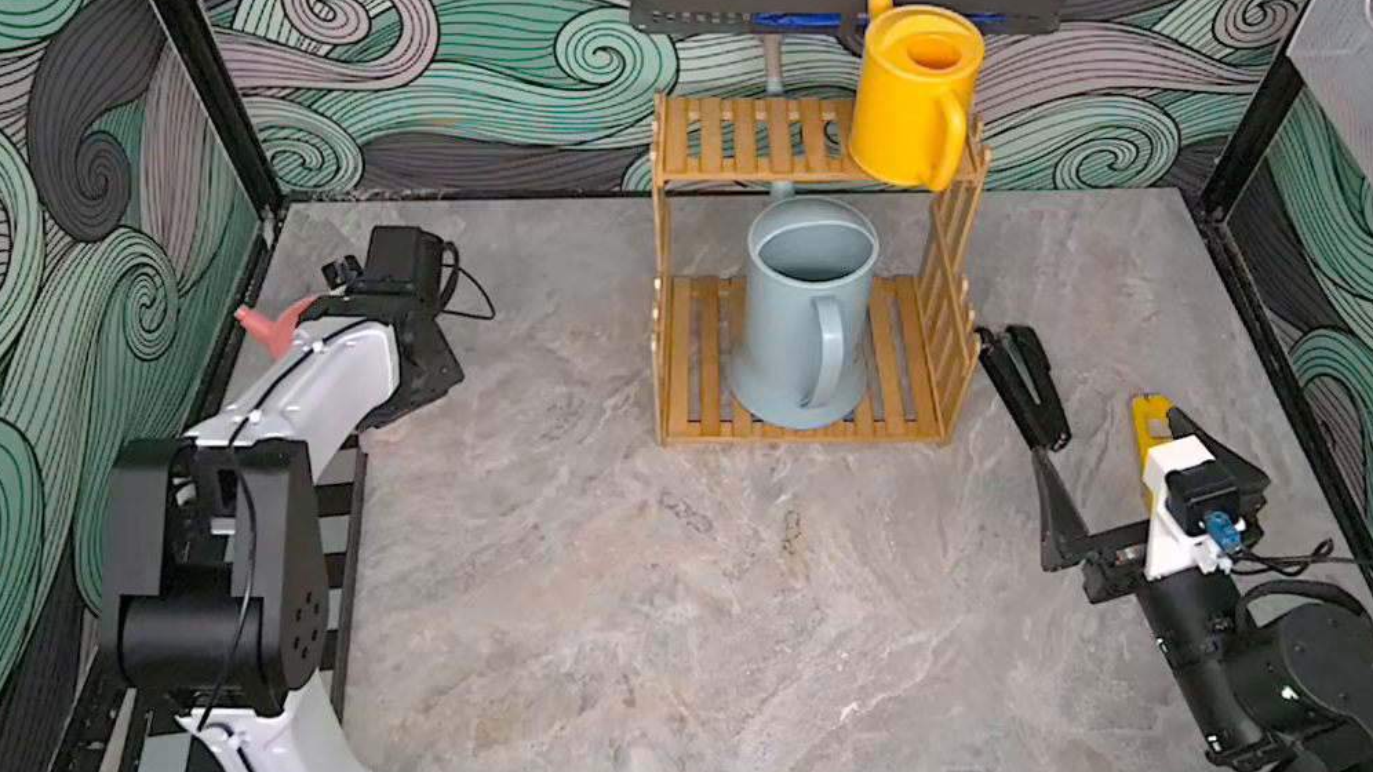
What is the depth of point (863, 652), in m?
0.876
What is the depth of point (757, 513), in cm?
96.5
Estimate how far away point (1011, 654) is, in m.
0.879
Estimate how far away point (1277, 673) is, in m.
0.514
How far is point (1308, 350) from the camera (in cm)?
110.8
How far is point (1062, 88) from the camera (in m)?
1.163
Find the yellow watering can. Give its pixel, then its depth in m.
(907, 127), 0.792 m
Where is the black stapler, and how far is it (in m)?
(1019, 367), 1.054 m
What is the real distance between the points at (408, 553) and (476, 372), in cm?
21.1
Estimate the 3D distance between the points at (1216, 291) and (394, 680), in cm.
96.1
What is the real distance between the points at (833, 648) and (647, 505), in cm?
21.8
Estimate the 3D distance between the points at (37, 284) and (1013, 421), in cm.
91.4
